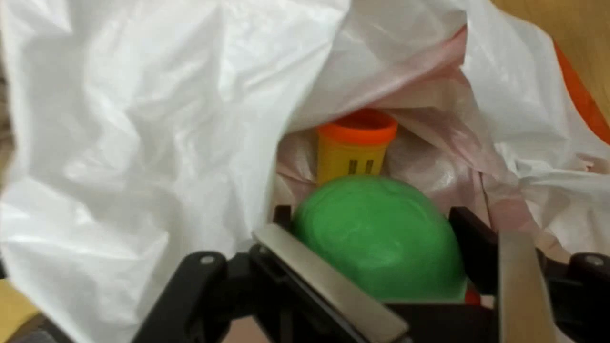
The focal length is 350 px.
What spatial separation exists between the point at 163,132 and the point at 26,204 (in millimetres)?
68

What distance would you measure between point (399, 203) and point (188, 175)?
96 millimetres

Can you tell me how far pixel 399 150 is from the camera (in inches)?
9.31

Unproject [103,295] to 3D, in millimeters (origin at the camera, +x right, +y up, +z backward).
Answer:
(-94, -57, -163)

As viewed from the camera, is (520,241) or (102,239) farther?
(102,239)

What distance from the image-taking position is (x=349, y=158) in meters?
0.19

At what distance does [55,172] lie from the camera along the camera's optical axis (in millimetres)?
159

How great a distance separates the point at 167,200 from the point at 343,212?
0.09m

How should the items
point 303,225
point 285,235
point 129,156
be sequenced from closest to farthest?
point 285,235
point 303,225
point 129,156

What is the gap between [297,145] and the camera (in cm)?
22.5

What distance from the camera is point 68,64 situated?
159 mm

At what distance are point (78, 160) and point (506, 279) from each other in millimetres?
177

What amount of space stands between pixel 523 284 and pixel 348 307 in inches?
1.95

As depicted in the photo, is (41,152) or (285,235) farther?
(41,152)

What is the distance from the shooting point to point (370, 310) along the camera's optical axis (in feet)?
0.26

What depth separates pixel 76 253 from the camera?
16.0 centimetres

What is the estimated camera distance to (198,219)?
16.2 cm

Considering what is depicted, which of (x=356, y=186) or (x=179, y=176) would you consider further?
(x=179, y=176)

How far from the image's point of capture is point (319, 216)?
0.451 ft

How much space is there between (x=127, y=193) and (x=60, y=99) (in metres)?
0.05

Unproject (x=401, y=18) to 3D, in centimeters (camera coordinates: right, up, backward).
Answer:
(4.3, 7.0, -15.8)

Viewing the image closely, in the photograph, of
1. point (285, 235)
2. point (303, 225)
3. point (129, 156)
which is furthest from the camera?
point (129, 156)

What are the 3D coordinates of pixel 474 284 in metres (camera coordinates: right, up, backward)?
(0.069, -0.046, -0.144)
